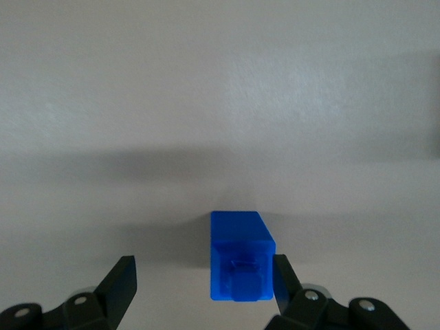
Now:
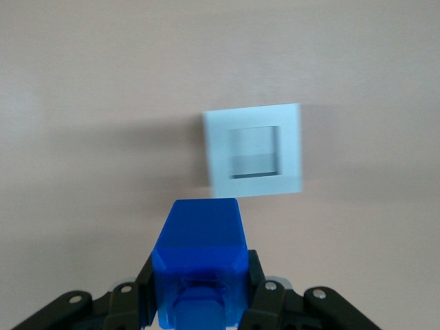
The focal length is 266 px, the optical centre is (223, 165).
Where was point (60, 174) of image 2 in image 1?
[247, 137]
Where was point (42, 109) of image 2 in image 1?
[235, 40]
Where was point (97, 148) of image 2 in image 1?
[308, 99]
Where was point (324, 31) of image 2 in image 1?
out of view
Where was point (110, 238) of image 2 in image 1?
[304, 235]
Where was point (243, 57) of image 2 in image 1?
out of view
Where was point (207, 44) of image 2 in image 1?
out of view
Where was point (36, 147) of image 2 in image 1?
[217, 96]
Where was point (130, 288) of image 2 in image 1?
on the gripper
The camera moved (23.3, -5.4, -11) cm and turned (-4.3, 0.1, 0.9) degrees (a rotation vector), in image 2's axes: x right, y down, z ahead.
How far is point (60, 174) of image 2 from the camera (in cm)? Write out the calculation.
In image 1: (247, 137)
Lens distortion: small
Corrected for the turn = (247, 137) rotated by (4.3, -0.1, -0.9) degrees = (246, 116)
Shift in x = 246 − 60 = 186 px
Pixels from centre = 246 − 223 = 23 px
Depth = (focal length × move right − pixels from centre × move ahead) / shift = (266 × 23.3 − 23 × (-11)) / 186 = (6197.8 − (-253)) / 186 = 6450.8 / 186 = 34.7 cm
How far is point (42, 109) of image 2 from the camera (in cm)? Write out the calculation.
In image 1: (235, 40)
Lens distortion: small
Corrected for the turn = (235, 40) rotated by (4.3, -0.1, -0.9) degrees = (233, 15)
Shift in x = 233 − 42 = 191 px
Pixels from centre = 233 − 223 = 10 px
Depth = (focal length × move right − pixels from centre × move ahead) / shift = (266 × 23.3 − 10 × (-11)) / 191 = (6197.8 − (-110)) / 191 = 6307.8 / 191 = 33.0 cm
